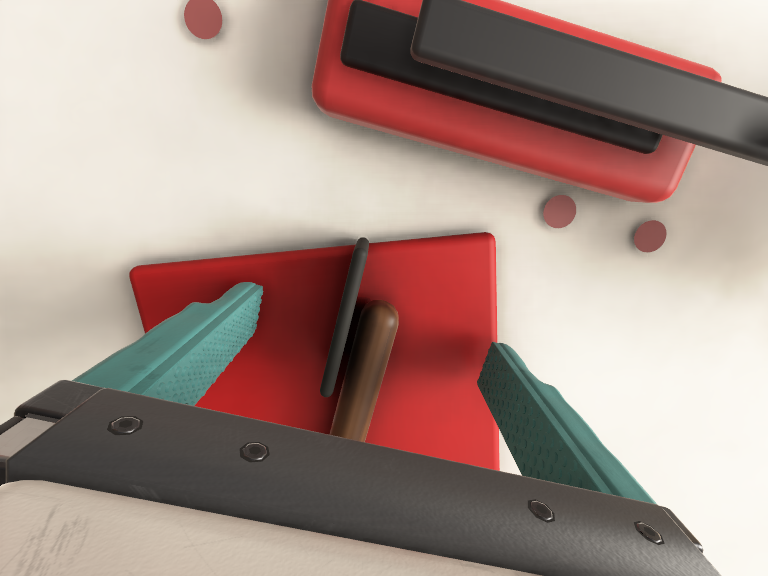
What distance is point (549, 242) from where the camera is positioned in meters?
0.193

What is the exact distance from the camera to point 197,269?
184 millimetres

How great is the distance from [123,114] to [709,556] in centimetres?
42.3

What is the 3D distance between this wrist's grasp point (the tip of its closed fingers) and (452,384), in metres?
0.052

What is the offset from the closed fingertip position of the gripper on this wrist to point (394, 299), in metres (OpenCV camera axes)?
(0.010, -0.018, 0.005)

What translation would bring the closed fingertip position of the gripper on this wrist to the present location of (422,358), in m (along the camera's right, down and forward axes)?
(0.025, 0.013, 0.013)

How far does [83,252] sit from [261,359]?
102mm

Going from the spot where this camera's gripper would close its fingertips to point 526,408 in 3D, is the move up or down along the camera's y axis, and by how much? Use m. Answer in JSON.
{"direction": "down", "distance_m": 0.020}

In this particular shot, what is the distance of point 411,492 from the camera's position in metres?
0.063

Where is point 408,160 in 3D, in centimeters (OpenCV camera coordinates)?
(1.2, -6.0, 18.1)

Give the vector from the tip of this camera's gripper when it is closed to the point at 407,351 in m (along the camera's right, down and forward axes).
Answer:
(0.017, 0.009, 0.012)

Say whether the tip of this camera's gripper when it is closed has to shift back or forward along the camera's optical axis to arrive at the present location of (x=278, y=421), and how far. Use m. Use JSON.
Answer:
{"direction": "forward", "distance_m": 0.022}

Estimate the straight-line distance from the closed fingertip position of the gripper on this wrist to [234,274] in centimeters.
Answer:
7.4

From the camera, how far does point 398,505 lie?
0.060 m

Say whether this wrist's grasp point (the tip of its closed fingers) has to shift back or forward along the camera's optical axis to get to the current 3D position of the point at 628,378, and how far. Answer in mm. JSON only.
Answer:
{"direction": "forward", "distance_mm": 30}

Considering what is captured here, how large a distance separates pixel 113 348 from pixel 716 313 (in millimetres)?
322

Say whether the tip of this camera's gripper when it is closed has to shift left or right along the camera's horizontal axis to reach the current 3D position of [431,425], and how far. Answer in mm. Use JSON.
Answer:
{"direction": "right", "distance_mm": 30}

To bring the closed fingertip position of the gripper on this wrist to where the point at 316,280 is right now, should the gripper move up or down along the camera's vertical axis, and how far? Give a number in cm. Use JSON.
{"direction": "up", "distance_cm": 2.7}

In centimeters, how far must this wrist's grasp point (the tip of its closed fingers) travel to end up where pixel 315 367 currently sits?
3.8

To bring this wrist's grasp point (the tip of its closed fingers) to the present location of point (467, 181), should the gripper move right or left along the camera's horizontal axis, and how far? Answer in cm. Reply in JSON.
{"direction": "right", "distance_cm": 4.5}
